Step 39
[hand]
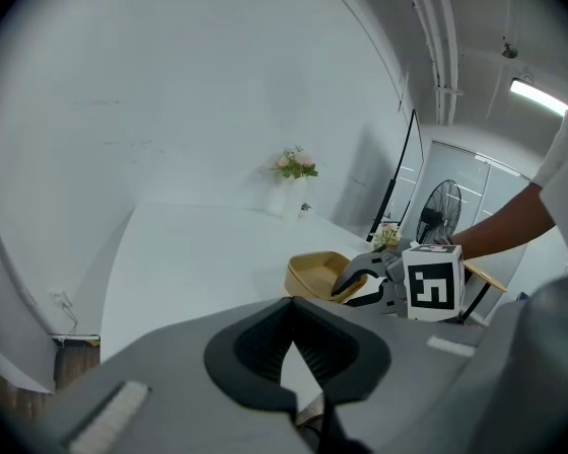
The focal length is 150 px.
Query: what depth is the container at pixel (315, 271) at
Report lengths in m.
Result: 0.341
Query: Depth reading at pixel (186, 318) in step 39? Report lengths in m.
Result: 0.170
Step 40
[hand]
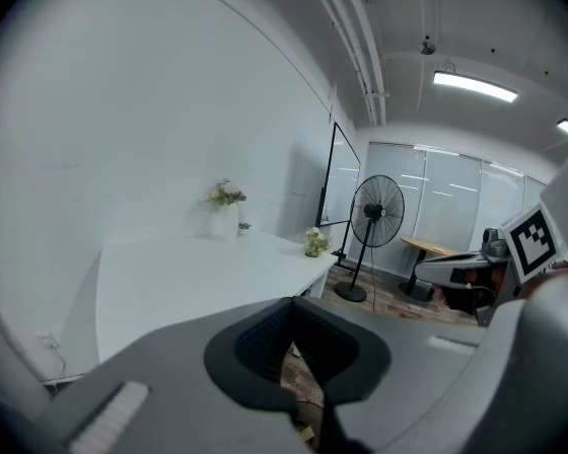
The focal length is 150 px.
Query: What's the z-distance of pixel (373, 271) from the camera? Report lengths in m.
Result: 2.545
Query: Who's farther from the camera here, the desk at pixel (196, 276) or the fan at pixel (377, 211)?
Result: fan
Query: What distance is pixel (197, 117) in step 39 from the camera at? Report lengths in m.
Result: 0.396
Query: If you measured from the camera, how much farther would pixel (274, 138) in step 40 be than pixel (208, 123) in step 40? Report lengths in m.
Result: 0.383
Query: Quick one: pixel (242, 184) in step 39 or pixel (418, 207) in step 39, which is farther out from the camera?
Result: pixel (418, 207) in step 39
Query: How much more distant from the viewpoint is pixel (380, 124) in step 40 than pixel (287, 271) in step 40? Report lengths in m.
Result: 1.839
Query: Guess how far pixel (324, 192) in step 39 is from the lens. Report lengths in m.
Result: 0.944
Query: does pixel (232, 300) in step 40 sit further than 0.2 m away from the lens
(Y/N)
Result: Y
